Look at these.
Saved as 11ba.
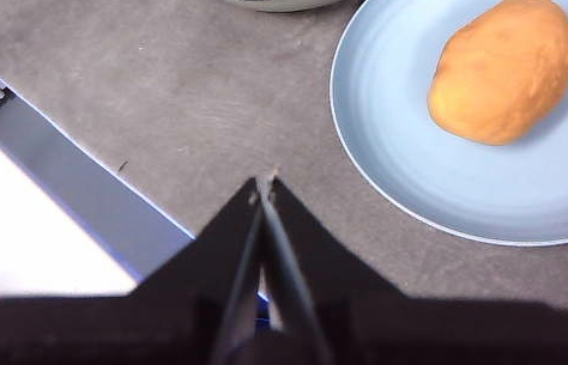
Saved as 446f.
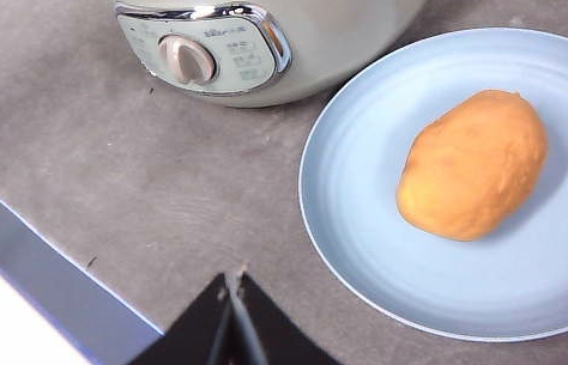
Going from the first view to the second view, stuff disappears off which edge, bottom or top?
bottom

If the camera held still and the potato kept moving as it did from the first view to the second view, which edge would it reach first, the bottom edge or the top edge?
the bottom edge

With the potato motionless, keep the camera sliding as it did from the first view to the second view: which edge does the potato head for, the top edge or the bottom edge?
the bottom edge

